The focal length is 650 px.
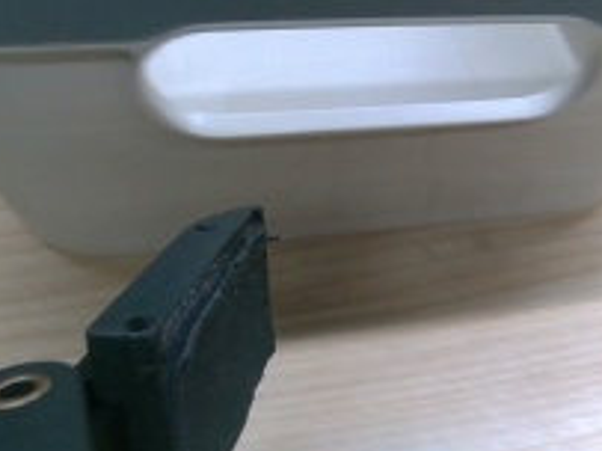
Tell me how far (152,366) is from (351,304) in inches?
3.99

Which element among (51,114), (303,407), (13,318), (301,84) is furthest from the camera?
(301,84)

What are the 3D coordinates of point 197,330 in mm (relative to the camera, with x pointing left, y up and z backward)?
(11, -12, -76)

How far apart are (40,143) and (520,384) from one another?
0.389 feet

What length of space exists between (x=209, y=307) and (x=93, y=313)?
3.96 inches

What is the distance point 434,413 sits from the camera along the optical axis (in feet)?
0.49

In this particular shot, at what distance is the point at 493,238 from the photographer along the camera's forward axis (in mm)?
177

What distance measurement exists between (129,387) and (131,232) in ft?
0.34

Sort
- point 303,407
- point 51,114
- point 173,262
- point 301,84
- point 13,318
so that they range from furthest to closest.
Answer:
1. point 301,84
2. point 13,318
3. point 303,407
4. point 51,114
5. point 173,262

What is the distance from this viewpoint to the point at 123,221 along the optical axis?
0.17m

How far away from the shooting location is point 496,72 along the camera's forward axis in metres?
0.22

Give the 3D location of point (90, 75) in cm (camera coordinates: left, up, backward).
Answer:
(3.6, 2.7, -12.2)

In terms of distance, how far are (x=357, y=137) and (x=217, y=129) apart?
30 mm

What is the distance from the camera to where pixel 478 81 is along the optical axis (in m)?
0.22

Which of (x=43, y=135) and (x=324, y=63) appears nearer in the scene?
(x=43, y=135)

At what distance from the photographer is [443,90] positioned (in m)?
0.22

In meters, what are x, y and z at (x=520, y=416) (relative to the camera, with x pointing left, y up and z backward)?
(-0.052, -0.045, -0.147)

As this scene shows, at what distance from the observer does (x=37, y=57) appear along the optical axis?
0.12 metres

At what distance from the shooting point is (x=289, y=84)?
0.22m

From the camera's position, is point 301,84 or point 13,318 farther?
point 301,84

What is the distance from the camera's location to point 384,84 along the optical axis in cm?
22.2

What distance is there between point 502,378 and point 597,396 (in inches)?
0.93
